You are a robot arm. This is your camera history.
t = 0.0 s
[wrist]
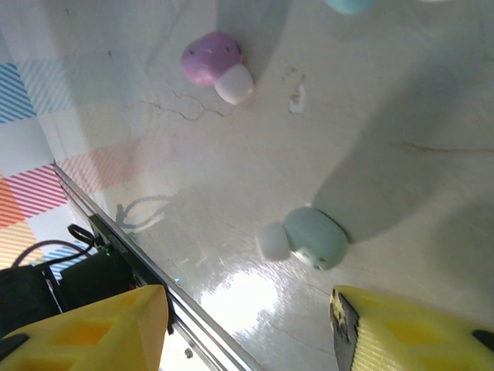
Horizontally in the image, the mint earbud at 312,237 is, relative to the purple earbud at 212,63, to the right.
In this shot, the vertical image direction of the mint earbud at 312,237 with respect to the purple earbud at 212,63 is down.
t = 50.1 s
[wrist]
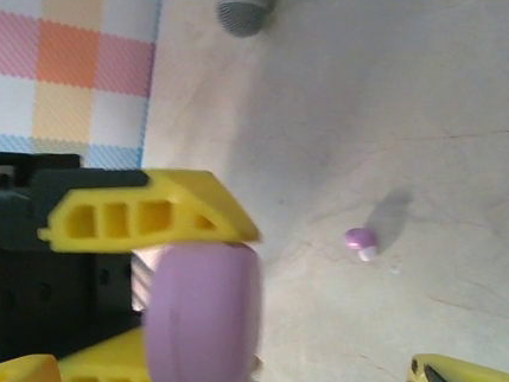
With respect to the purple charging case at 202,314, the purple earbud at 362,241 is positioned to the right in the frame.
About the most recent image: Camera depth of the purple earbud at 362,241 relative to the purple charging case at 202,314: farther.
